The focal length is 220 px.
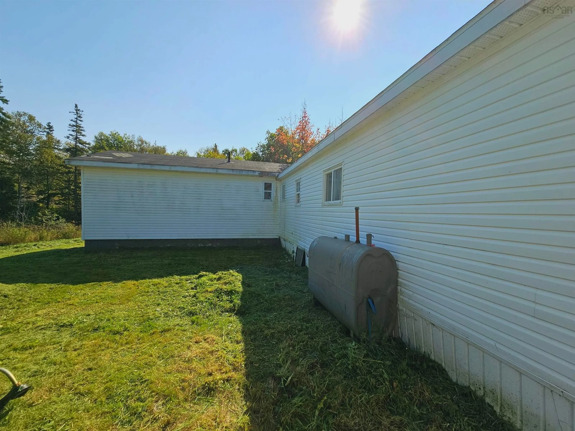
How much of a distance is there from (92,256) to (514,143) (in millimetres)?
11580

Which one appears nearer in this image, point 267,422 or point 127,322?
point 267,422

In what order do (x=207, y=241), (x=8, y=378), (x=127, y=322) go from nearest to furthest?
(x=8, y=378) → (x=127, y=322) → (x=207, y=241)

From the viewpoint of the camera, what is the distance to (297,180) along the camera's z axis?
28.9 ft

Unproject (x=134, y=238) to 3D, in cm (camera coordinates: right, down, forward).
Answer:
(-668, 102, 980)

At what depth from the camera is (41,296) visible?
4688 millimetres

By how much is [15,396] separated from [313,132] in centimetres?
2657

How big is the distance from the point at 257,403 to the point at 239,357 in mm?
773

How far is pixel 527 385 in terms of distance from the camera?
5.71ft

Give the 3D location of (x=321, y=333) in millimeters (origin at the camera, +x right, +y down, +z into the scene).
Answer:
(508, 1746, 3330)

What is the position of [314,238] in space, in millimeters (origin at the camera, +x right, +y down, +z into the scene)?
(809, 694, 6645)

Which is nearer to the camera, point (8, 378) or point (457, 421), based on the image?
point (457, 421)

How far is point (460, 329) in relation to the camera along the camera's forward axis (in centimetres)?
228

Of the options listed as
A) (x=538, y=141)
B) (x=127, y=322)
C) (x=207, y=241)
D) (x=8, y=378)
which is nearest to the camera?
(x=538, y=141)

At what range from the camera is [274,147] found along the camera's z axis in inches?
1148

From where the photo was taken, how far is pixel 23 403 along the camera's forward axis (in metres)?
2.14

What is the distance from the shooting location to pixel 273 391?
91.2 inches

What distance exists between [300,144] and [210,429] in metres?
26.1

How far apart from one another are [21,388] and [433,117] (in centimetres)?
526

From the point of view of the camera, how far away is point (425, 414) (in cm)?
198

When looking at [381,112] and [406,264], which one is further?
[381,112]

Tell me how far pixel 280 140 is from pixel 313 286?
82.9 feet

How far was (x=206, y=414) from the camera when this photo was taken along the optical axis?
206 centimetres
